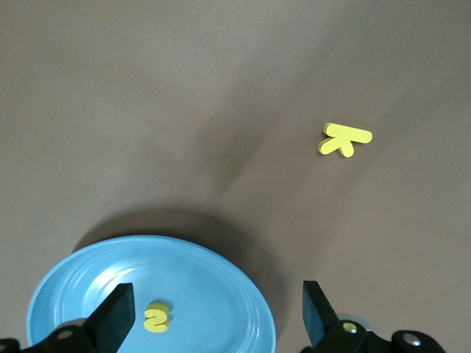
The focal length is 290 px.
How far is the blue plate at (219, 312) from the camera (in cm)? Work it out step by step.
Physical size ≈ 17.1 cm
Opposite edges: (34, 294), (260, 294)
Size in the image = 260 - 34 = 226 px
Distance from the camera = focal length · physical size / size in the image = 290 · 17.1 / 226 = 21.9 cm
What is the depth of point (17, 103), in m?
0.191
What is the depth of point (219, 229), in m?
0.224
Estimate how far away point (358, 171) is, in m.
0.212
